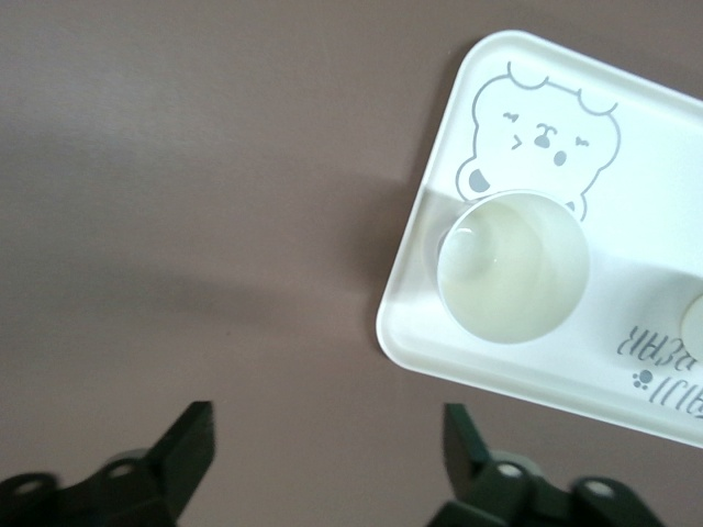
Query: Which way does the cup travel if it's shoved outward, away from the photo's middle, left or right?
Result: Right
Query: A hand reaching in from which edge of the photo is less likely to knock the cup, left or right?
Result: Left
